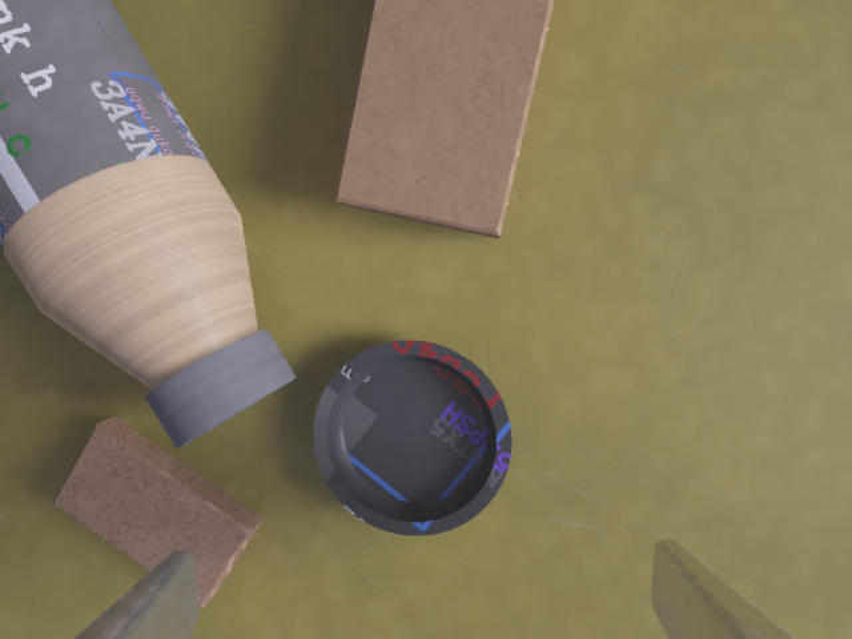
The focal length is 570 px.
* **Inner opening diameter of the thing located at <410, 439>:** 43 mm
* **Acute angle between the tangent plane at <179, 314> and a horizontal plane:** 35 degrees
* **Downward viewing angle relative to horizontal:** 81 degrees
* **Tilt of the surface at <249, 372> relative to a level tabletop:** 53 degrees
